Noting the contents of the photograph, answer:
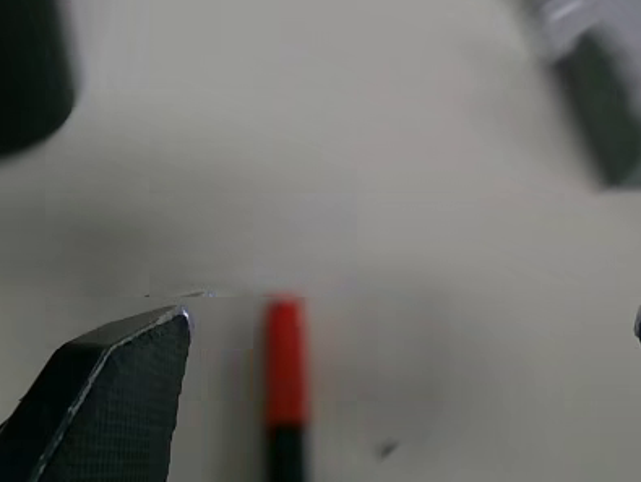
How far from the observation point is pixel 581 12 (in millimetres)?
269

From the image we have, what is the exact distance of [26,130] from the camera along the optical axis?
191 mm

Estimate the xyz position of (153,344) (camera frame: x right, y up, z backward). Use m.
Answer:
(-0.023, -0.014, -0.089)

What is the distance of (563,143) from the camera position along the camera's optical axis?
23.2 centimetres

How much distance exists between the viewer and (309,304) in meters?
0.175

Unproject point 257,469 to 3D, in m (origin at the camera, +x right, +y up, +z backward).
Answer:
(-0.015, -0.054, -0.149)

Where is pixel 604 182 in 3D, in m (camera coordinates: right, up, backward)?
(0.100, 0.021, -0.220)

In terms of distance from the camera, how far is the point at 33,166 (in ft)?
0.633

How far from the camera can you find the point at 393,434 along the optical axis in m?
0.156

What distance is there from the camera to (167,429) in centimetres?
9.2

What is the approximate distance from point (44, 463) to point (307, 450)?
100 mm

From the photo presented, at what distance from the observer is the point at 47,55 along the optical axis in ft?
0.609

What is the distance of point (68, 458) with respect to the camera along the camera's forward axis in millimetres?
63
